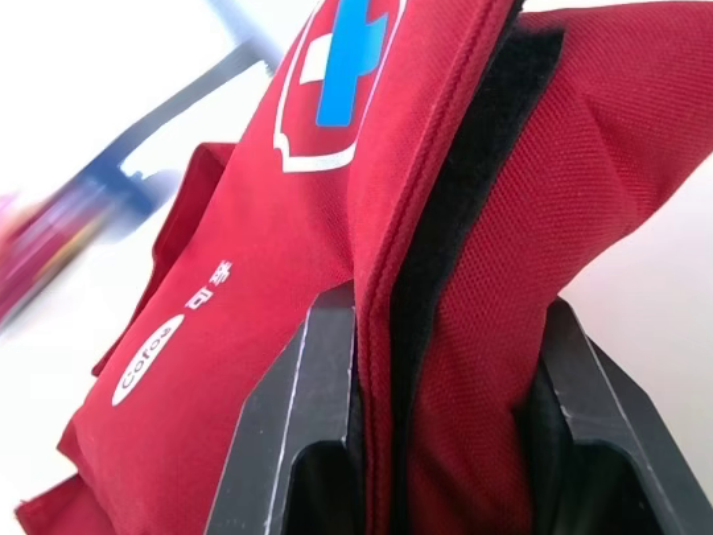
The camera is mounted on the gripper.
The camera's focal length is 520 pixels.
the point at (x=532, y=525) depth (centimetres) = 6.4
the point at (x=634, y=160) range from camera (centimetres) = 6.5
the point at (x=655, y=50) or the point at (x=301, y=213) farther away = point at (x=301, y=213)
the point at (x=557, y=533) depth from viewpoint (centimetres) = 6.0
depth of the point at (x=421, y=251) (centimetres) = 6.5
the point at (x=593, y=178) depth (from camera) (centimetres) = 6.3
